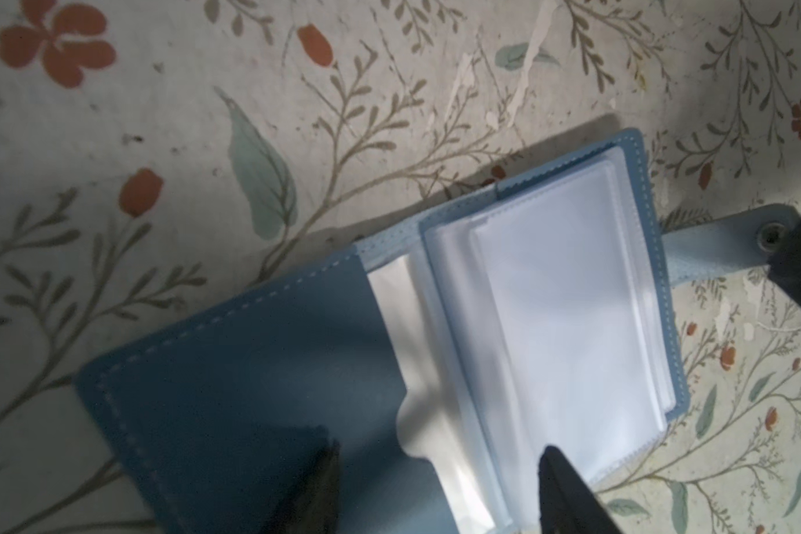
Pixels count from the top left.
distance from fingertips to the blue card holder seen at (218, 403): 5.2 centimeters.
